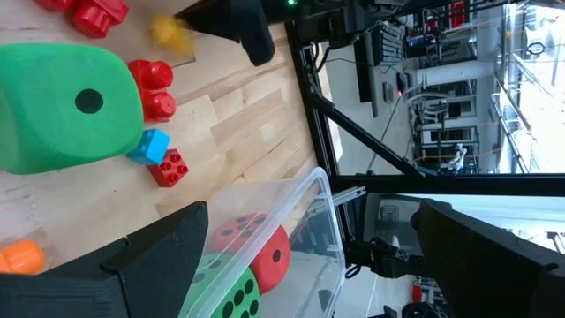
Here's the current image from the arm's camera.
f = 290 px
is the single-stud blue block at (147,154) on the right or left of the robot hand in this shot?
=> Left.
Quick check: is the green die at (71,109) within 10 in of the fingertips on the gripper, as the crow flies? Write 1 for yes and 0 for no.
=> 1
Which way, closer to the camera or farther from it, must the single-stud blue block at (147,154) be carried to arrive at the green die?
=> Closer.
